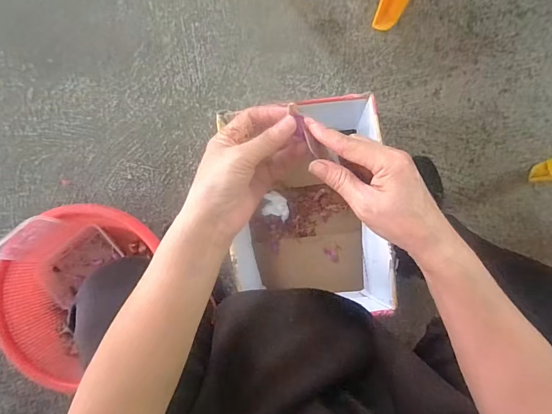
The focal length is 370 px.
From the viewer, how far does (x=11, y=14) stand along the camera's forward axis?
2.701ft

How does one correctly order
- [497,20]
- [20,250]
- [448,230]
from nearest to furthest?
[448,230]
[20,250]
[497,20]

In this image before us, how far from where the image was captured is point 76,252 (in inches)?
30.65

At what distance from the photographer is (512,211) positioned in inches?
31.60

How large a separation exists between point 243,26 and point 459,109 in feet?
1.656

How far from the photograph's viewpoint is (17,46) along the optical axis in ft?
2.695

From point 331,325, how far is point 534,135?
666mm

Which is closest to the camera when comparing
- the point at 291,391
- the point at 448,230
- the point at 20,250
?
the point at 448,230

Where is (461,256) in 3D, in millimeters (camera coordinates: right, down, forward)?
(151, 40, 304)

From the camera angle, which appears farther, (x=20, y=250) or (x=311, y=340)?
(x=20, y=250)

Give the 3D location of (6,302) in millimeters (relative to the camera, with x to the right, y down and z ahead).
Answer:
(-504, 177, 699)

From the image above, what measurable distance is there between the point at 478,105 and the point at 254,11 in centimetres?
52.8

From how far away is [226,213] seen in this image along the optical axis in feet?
1.078

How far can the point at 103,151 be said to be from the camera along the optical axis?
0.817 meters

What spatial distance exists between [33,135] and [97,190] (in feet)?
0.613

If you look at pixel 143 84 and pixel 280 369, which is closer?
pixel 280 369

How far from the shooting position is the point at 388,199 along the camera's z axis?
301 mm

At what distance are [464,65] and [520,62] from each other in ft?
0.400

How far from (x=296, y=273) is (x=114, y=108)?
53.6cm

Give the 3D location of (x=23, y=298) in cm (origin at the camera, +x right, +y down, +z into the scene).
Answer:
(-48.9, 17.8, 72.6)

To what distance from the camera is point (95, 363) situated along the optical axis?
0.317 metres

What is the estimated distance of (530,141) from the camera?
808 millimetres
